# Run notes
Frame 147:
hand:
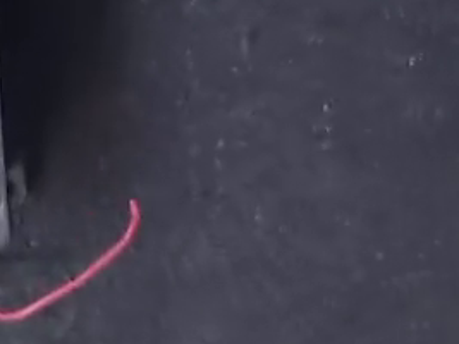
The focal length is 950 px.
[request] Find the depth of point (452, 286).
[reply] About 22.7 cm.
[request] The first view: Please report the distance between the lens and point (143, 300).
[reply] Depth: 22.0 cm.
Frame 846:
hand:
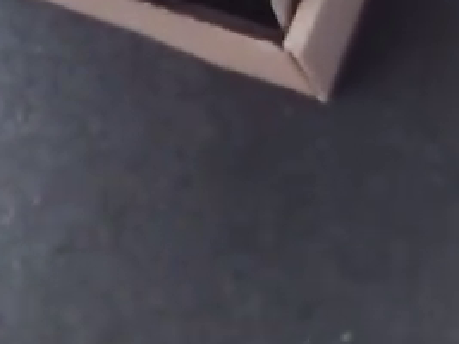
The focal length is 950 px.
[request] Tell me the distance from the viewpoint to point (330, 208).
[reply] About 37.0 cm from the camera.
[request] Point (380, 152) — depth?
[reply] About 36.8 cm.
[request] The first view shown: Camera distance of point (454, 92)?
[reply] Approximately 21.7 cm.
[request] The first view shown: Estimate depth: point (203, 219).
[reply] 21.7 cm.
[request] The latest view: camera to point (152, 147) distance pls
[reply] Approximately 38.7 cm.
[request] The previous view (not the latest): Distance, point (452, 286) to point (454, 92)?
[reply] It's about 4.8 cm.
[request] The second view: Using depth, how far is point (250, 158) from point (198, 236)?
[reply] Just about 3.7 cm.
